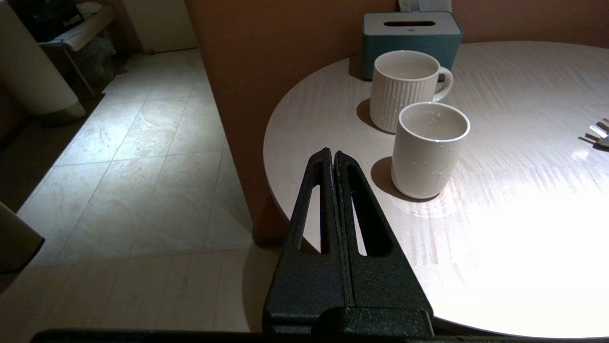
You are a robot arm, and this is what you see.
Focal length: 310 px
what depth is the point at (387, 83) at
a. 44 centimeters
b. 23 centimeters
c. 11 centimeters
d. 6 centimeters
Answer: a. 44 centimeters
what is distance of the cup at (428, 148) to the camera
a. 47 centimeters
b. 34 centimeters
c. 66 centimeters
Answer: b. 34 centimeters
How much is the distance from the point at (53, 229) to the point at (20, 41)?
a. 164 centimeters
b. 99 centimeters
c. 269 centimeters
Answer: b. 99 centimeters
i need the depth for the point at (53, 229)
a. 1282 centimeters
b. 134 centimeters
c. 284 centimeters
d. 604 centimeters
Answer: b. 134 centimeters
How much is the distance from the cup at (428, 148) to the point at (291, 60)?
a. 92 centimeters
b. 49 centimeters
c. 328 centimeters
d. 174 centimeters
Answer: b. 49 centimeters
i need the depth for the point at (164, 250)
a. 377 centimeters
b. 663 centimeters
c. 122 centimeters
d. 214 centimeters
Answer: c. 122 centimeters
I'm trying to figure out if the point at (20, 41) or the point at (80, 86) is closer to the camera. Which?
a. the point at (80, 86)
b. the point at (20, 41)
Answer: b. the point at (20, 41)
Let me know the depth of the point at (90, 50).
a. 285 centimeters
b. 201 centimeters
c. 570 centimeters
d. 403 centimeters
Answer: b. 201 centimeters
